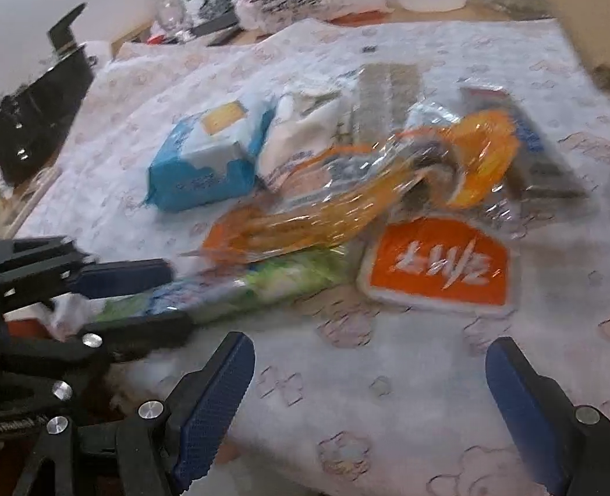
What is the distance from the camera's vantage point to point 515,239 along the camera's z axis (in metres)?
0.15

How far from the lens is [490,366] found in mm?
98

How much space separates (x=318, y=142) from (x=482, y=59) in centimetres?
21.7

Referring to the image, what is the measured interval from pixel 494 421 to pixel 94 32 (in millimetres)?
2325

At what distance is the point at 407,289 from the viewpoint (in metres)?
0.15

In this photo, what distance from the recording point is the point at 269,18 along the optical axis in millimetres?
483

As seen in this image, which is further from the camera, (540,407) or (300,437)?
(300,437)

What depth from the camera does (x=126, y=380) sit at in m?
0.16

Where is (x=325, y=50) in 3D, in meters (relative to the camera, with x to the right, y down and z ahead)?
(0.017, -0.238, 0.388)

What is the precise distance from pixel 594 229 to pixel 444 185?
0.08m

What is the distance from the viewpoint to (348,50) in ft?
1.21

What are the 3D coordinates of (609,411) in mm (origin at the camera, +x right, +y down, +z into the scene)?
(107, 61, 85)

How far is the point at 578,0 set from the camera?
7.0cm

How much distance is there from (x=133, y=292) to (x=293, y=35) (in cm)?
39.6

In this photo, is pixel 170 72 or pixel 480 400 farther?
pixel 170 72

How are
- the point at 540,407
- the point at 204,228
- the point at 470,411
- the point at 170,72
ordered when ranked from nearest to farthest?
the point at 540,407, the point at 470,411, the point at 204,228, the point at 170,72

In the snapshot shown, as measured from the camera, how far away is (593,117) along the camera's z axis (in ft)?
0.61
